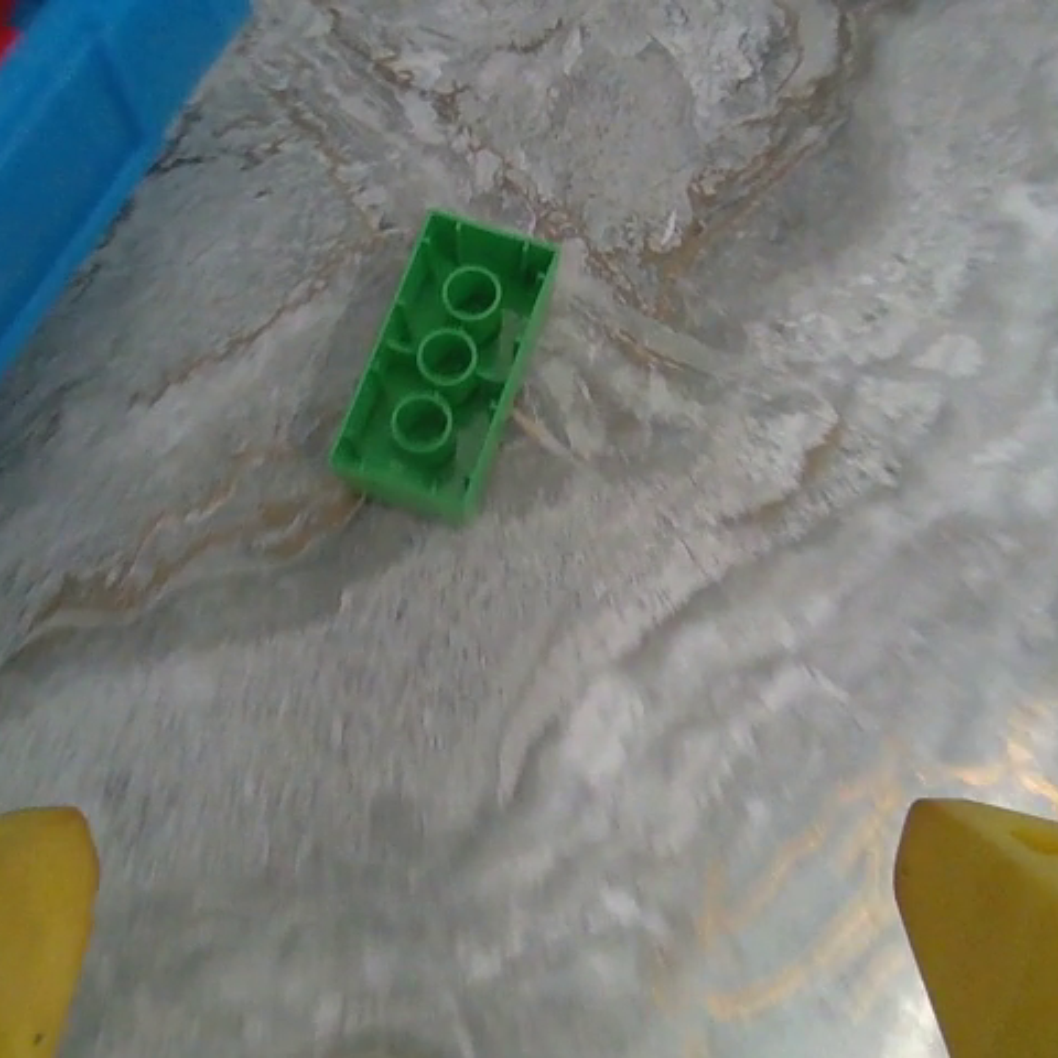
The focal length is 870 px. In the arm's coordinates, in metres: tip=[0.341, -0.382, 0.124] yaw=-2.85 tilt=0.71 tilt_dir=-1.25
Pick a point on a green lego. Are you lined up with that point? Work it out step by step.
Green lego: at (444, 364)
Spot straight below the gripper: (504, 810)
Gap right in the image ≈ -0.013 m
Gap up in the image ≈ 0.098 m
Image right, in the arm's axes = (cos(yaw), sin(yaw)) = (cos(-2.85), sin(-2.85)) = (-0.958, -0.287)
Image up, in the arm's axes = (-sin(yaw), cos(yaw)) = (0.287, -0.958)
Move = gap right · image right + gap up · image up = -0.013 · (-0.958, -0.287) + 0.098 · (0.287, -0.958) = (0.041, -0.090) m
Target = tip + move = (0.341, -0.382) + (0.041, -0.090) = (0.382, -0.472) m
Distance to move = √(0.041² + (-0.090)²) = 0.099 m
Lined up (within 0.02 m)? 0.099 ≥ 0.02, so no
